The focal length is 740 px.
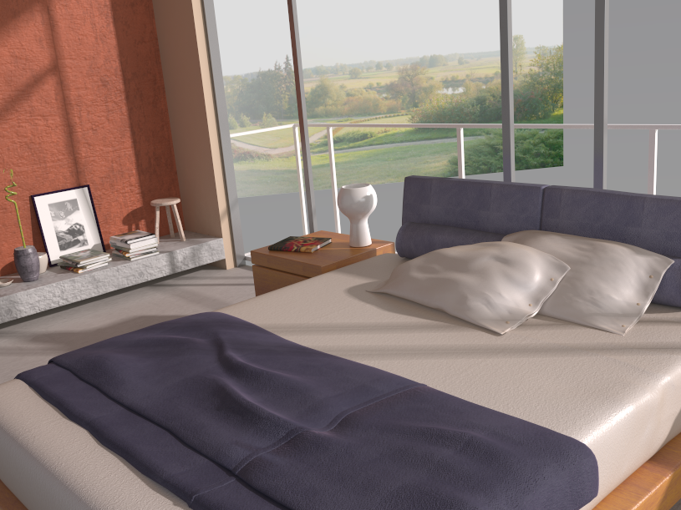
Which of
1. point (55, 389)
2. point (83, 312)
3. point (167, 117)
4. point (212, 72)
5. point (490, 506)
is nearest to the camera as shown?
point (490, 506)

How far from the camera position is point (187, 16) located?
5.64 meters

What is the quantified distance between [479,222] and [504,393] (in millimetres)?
1487

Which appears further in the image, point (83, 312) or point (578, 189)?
point (83, 312)

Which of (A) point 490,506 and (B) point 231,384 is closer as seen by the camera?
(A) point 490,506

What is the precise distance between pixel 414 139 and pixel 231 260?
57.2ft

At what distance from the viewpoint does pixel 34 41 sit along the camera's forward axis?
5.36m

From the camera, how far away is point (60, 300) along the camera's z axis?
203 inches

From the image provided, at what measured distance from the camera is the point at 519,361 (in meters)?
2.49

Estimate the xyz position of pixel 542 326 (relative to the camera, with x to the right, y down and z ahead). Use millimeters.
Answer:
(752, 268, 2781)

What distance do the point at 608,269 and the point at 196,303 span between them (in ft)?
10.4

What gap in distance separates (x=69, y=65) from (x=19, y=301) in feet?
6.10

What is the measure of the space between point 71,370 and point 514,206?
207cm

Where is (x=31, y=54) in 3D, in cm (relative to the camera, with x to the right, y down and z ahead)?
(-226, -146, 536)

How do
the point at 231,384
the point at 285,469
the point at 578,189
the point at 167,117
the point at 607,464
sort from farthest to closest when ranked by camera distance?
1. the point at 167,117
2. the point at 578,189
3. the point at 231,384
4. the point at 607,464
5. the point at 285,469

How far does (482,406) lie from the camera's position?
2.20 meters

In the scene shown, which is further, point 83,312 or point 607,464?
point 83,312

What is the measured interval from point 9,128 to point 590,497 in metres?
4.82

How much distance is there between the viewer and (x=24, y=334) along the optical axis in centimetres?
493

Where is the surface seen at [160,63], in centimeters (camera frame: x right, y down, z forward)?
(-148, -157, 607)

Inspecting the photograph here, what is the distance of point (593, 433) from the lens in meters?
2.05

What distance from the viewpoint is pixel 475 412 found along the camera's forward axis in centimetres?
214

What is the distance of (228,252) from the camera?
608 cm
